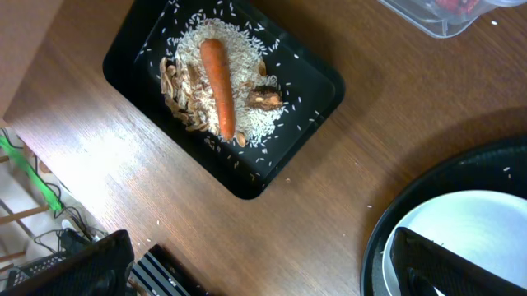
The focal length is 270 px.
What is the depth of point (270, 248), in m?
0.38
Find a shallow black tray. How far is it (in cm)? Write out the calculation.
Pixel: (140, 45)
Edges: (166, 133), (267, 19)
Size in the image = √((267 - 166)² + (133 - 19)²) = 152 px
Physical size ≈ 19.4 cm
Depth = focal length × physical size / size in the image = 270 × 19.4 / 152 = 34.5 cm
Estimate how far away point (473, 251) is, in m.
0.31
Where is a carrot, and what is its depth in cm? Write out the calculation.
Pixel: (212, 52)
Edges: (209, 39), (233, 134)
Size in the image = √((233 - 209)² + (134 - 39)²) = 98 px
Physical size ≈ 11.9 cm
Depth = focal length × physical size / size in the image = 270 × 11.9 / 98 = 32.8 cm
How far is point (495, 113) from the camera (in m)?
0.28
